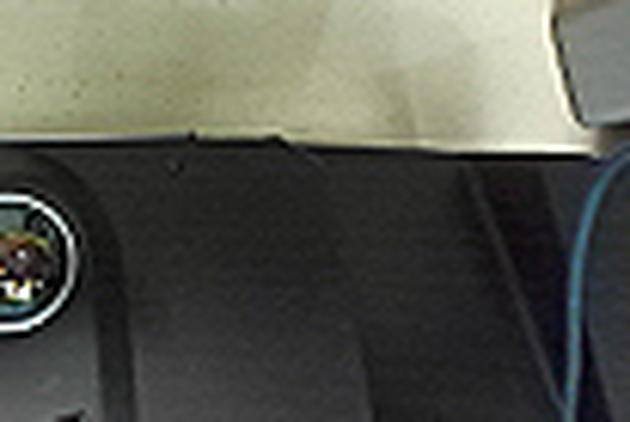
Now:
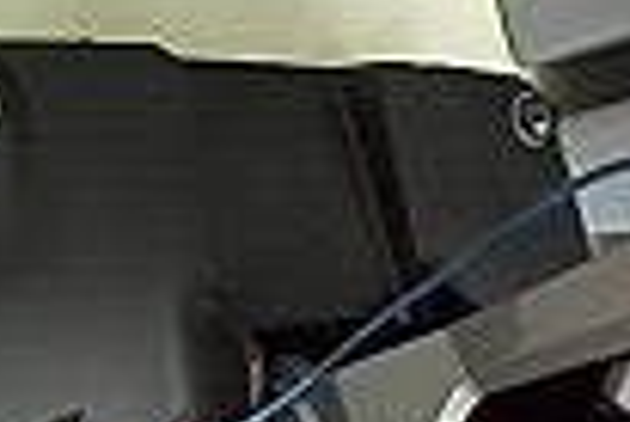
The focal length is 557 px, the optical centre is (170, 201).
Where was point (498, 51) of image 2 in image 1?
[559, 108]
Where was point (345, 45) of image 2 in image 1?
[406, 99]
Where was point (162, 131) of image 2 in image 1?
[304, 275]
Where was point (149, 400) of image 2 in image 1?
out of view
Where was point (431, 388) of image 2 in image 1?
out of view
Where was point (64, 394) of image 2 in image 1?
out of view
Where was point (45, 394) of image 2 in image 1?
out of view
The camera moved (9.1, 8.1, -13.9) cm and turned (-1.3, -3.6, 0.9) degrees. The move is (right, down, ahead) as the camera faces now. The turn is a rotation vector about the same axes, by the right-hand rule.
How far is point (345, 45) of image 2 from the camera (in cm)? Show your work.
In image 1: (406, 99)
Lens distortion: small
With the camera's turn undone = (406, 99) rotated by (1.3, 3.6, -0.9) degrees = (448, 79)
Shift in x = 448 - 345 = 103 px
Pixels from centre = 448 - 170 = 278 px
Depth = (focal length * move right - pixels from centre * move ahead) / shift = (557 * 9.1 - 278 * (-13.9)) / 103 = (5068.7 - (-3864.2)) / 103 = 8932.9 / 103 = 86.7 cm
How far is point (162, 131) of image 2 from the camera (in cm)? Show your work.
In image 1: (304, 275)
Lens distortion: small
With the camera's turn undone = (304, 275) rotated by (1.3, 3.6, -0.9) degrees = (342, 261)
Shift in x = 342 - 162 = 180 px
Pixels from centre = 342 - 170 = 172 px
Depth = (focal length * move right - pixels from centre * move ahead) / shift = (557 * 9.1 - 172 * (-13.9)) / 180 = (5068.7 - (-2390.8)) / 180 = 7459.5 / 180 = 41.4 cm
